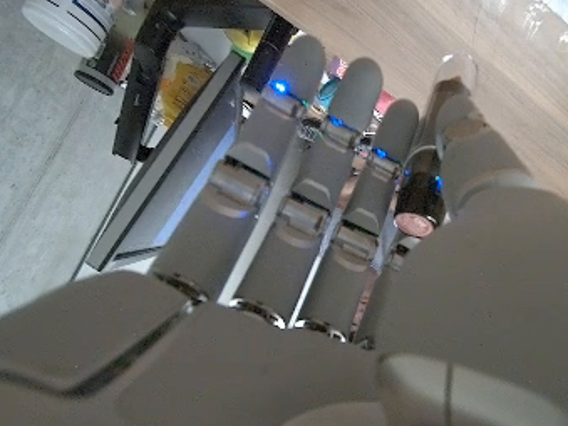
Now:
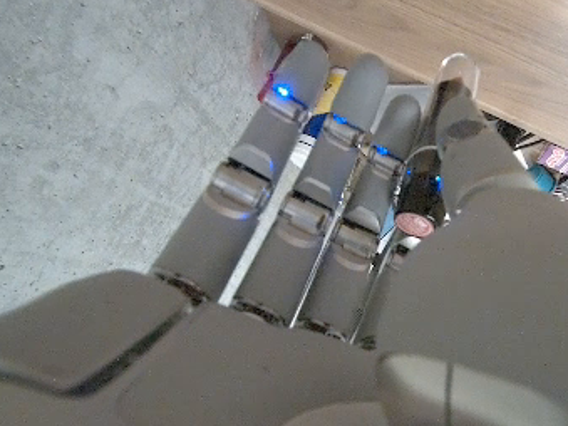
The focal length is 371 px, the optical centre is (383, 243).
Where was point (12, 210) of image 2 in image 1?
out of view
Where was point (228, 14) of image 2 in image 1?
out of view
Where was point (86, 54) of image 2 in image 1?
out of view
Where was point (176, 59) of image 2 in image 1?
out of view
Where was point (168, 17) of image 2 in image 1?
out of view
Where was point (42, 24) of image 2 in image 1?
out of view
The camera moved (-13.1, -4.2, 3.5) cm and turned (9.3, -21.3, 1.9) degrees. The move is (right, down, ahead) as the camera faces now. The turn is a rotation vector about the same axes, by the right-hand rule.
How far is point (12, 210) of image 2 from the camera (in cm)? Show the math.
Match in image 1: out of view, so can't triangulate
Depth by eye ≈ 45.5 cm
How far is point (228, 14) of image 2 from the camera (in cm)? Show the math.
Match in image 1: out of view, so can't triangulate
Depth by eye ≈ 66.3 cm
